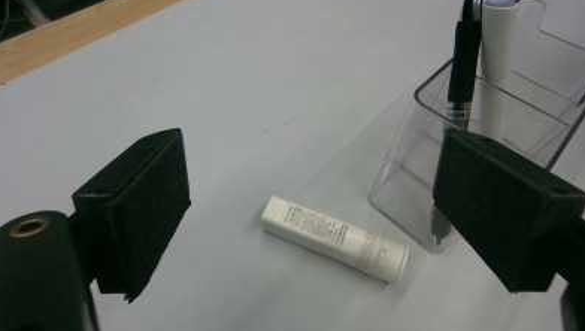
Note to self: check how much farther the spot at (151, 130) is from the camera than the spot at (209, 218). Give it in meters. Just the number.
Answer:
0.041
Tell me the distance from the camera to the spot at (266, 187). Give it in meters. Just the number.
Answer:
0.234
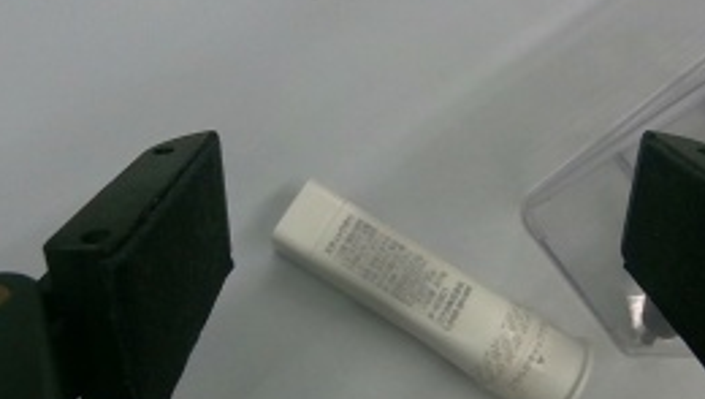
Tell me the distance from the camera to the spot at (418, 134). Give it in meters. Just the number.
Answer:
0.186
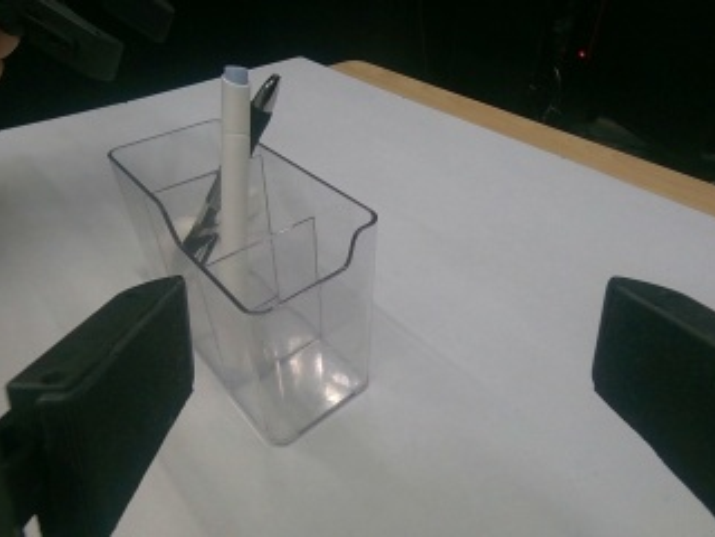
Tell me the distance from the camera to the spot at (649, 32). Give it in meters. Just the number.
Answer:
1.700
